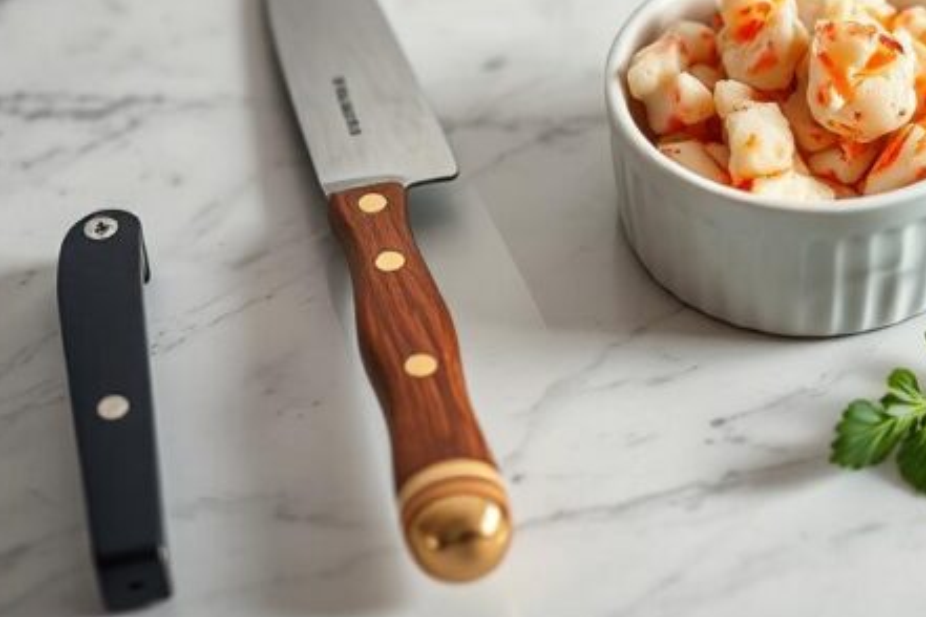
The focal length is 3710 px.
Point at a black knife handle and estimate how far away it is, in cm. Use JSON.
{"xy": [114, 403], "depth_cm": 89.5}
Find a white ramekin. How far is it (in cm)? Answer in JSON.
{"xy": [811, 238], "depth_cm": 92.1}
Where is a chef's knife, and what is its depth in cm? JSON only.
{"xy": [376, 236], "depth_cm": 94.1}
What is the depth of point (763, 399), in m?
0.94
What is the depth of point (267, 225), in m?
0.98
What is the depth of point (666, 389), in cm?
93.8
